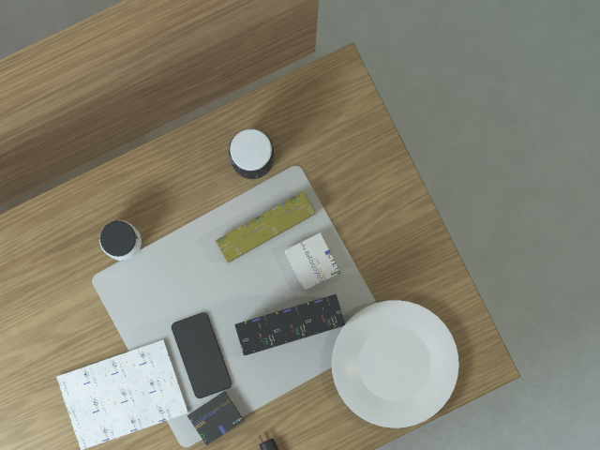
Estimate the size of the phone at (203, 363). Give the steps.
Real span ≈ 15.5 cm
Edges: (188, 318), (214, 393)
Span in the image = sqrt((214 - 188)^2 + (393 - 318)^2) = 79 px
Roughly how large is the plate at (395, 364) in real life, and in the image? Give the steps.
Real span ≈ 24.7 cm
Edges: (395, 300), (395, 427)
Span in the image = 427 - 300 = 127 px
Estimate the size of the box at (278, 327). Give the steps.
Real span ≈ 19.7 cm
Edges: (239, 340), (340, 309)
Span in the image = sqrt((340 - 239)^2 + (340 - 309)^2) = 106 px
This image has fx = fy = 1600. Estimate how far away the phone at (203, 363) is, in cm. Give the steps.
Depth = focal length * real span / span in the image = 1600 * 15.5 / 79 = 313.9 cm
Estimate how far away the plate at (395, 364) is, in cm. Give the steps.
Depth = focal length * real span / span in the image = 1600 * 24.7 / 127 = 311.2 cm
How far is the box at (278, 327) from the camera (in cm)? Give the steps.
Depth = focal length * real span / span in the image = 1600 * 19.7 / 106 = 297.4 cm
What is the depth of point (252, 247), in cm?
311.5
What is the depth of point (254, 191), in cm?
315.9
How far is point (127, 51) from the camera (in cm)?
310.1
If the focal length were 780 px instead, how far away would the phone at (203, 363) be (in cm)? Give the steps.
Depth = focal length * real span / span in the image = 780 * 15.5 / 79 = 153.0 cm
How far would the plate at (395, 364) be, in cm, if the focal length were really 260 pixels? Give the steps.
Depth = focal length * real span / span in the image = 260 * 24.7 / 127 = 50.6 cm
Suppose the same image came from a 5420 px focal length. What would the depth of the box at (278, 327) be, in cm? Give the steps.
Depth = focal length * real span / span in the image = 5420 * 19.7 / 106 = 1007.3 cm
